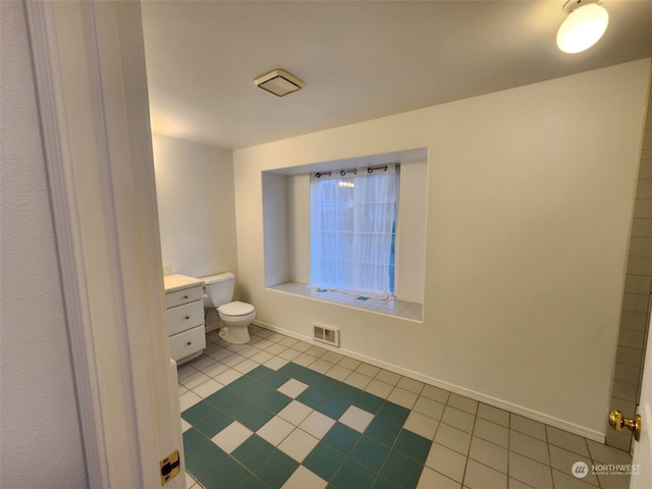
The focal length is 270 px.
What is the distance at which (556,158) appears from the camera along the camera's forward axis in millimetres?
1651

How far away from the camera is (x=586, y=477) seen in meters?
1.43

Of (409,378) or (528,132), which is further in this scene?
(409,378)

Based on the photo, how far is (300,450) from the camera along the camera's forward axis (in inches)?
62.7

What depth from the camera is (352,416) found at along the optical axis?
6.11ft

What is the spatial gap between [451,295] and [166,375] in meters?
1.99

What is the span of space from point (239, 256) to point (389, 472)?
8.84 ft

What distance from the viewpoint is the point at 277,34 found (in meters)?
1.24

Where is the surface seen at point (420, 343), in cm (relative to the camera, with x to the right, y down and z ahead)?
(78, 83, 221)

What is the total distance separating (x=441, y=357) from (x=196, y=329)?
2193mm

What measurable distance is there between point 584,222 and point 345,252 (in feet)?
6.62

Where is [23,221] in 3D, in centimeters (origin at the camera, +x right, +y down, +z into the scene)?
(-47, -4, 41)

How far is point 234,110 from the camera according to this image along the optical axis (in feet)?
6.72

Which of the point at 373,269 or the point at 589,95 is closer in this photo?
the point at 589,95

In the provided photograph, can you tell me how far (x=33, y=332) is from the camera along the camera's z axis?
1.41 feet

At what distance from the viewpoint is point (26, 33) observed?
40cm

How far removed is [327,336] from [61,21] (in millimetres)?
2714

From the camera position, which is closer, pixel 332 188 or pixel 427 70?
pixel 427 70

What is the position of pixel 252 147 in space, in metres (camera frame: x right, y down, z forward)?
(-0.86, -1.13, 3.10)

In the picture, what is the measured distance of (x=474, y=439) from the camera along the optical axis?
65.6 inches

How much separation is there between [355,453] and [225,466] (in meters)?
0.74

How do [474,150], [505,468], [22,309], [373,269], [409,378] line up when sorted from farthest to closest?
[373,269] > [409,378] > [474,150] > [505,468] > [22,309]

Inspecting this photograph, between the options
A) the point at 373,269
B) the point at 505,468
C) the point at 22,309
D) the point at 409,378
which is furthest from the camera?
the point at 373,269
